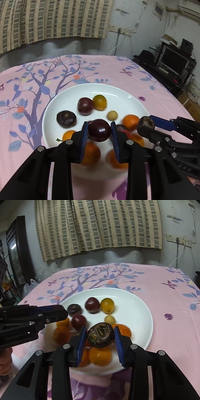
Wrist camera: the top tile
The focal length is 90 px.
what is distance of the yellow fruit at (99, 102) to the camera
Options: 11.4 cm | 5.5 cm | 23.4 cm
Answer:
23.4 cm
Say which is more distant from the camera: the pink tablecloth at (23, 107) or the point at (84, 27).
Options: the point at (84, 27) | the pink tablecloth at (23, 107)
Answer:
the point at (84, 27)
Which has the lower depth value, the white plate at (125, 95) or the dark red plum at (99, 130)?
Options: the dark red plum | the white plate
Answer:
the dark red plum
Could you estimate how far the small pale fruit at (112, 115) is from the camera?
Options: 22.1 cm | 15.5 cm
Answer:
22.1 cm
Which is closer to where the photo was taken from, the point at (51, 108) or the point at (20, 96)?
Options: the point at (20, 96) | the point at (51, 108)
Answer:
the point at (51, 108)
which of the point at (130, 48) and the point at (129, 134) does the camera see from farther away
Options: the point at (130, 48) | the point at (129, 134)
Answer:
the point at (130, 48)
